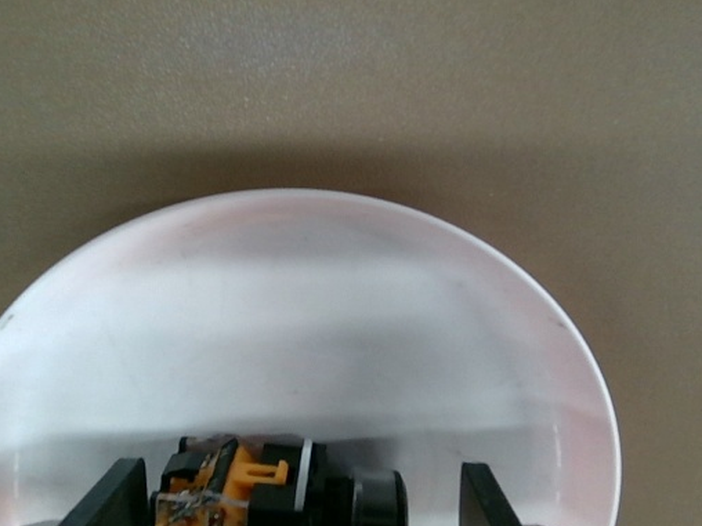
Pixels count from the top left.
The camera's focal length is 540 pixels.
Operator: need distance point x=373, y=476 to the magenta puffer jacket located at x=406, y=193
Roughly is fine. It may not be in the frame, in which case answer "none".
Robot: none
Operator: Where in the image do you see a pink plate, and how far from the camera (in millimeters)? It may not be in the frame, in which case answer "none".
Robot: x=312, y=294, 146 mm
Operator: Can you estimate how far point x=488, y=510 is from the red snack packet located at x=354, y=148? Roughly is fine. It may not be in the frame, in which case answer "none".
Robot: none
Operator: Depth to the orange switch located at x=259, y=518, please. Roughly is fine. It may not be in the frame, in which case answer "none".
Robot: 132 mm
